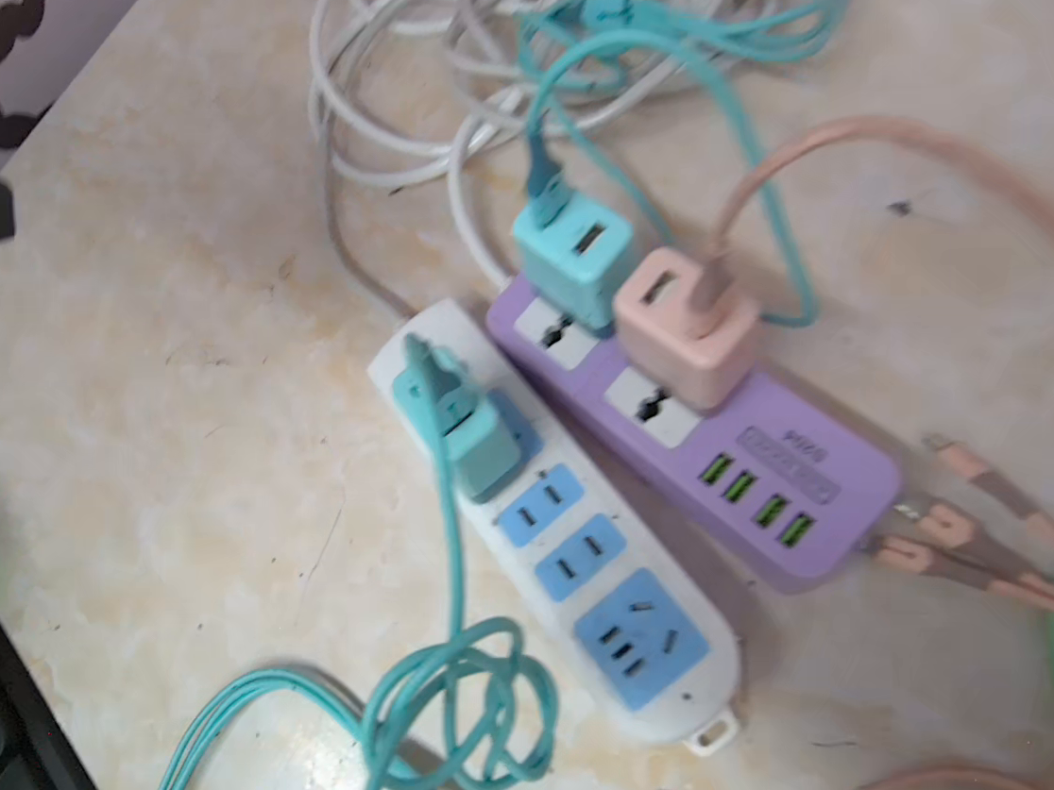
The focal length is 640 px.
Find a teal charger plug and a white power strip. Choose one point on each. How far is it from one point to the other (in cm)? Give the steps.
Teal charger plug: at (469, 428), depth ≈ 21.2 cm
White power strip: at (639, 710), depth ≈ 21.3 cm
Offset in the image plane ≈ 10.5 cm
Depth offset = 21.3 - 21.2 = 0.1 cm
Total distance = sqrt(offset in the image plane^2 + depth offset^2) = sqrt(10.5^2 + 0.1^2) = 10.5 cm
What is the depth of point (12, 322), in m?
0.428
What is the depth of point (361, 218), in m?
0.354
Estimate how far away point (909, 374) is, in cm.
24.2
